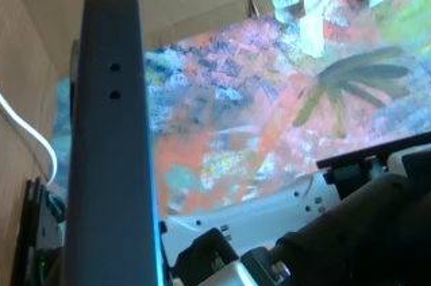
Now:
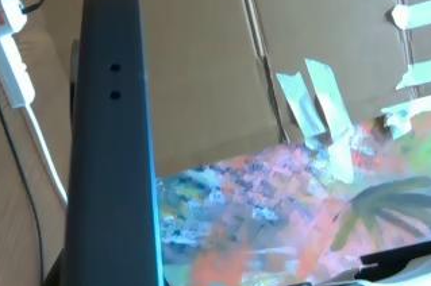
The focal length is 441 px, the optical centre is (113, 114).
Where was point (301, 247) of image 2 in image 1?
[264, 125]
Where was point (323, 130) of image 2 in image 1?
[296, 0]
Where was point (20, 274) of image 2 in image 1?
out of view
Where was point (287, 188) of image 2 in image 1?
[253, 65]
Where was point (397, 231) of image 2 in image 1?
[360, 103]
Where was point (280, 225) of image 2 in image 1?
[244, 105]
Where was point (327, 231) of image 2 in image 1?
[291, 107]
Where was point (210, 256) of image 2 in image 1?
[171, 140]
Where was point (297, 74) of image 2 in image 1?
out of view
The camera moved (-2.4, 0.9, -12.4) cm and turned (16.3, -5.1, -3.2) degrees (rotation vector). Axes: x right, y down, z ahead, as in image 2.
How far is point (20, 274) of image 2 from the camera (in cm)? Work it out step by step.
Match in image 1: out of view, so can't triangulate
Estimated depth ≈ 49.8 cm
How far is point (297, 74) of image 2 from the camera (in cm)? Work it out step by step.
Match in image 1: out of view, so can't triangulate
Estimated depth ≈ 100.3 cm
